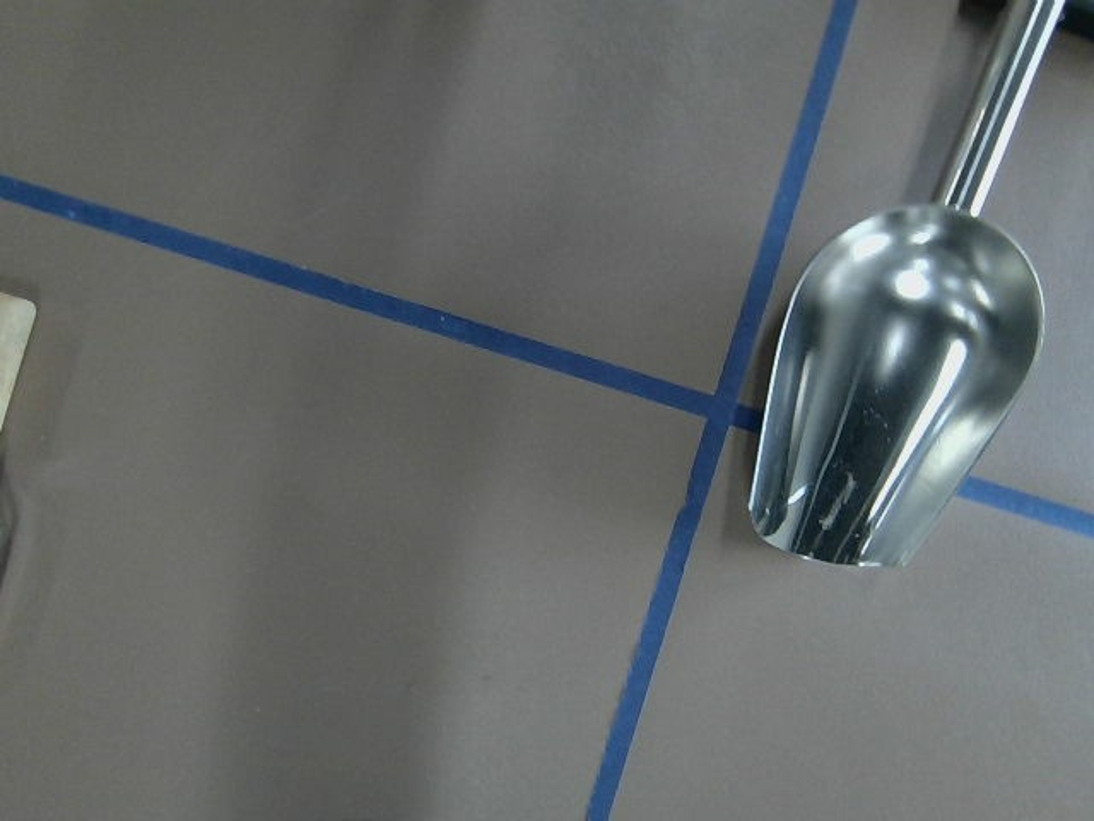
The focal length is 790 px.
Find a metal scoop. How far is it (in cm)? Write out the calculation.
Pixel: (910, 342)
Edge pixels: (843, 234), (1041, 334)
Size in pixels = √((1041 - 843)² + (334 - 234)²) = 222 px
Real size ≈ 8.5 cm
Distance = focal length · real size / size in pixels = 790 · 8.5 / 222 = 30.2 cm
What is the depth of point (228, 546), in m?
0.336
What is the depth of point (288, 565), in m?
0.337
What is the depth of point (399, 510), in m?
0.338
